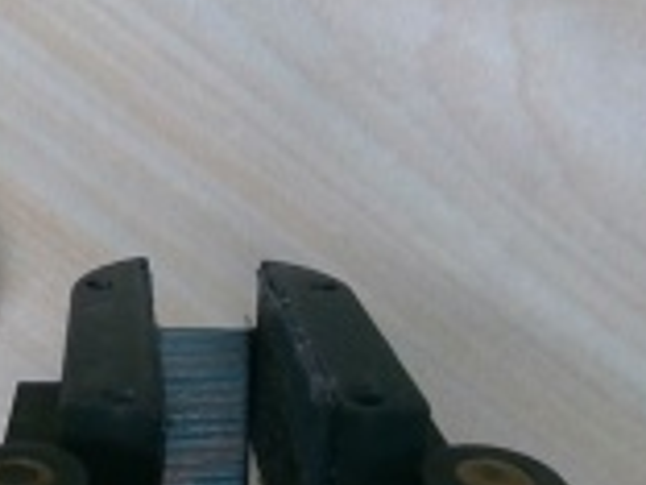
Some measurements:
Q1. Could you estimate how far the spot at pixel x=428, y=163 is from the camera? [cm]
A1. 14.9 centimetres from the camera.

Q2. Camera-to-spot at pixel x=511, y=433 range? [cm]
A2. It's roughly 14.7 centimetres from the lens.

Q3. What distance is the spot at pixel x=453, y=180 from the camera at? [cm]
A3. It's 14.9 centimetres away.

Q4. So how far away from us is the spot at pixel x=536, y=205 in this picture? [cm]
A4. Roughly 15.0 centimetres from the viewpoint.

Q5. How far are the spot at pixel x=470, y=379 and the spot at pixel x=511, y=433 from each other? [cm]
A5. 1.0 centimetres

Q6. Tell me the distance from the viewpoint to the spot at pixel x=470, y=379. [cm]
A6. Roughly 14.6 centimetres from the viewpoint.

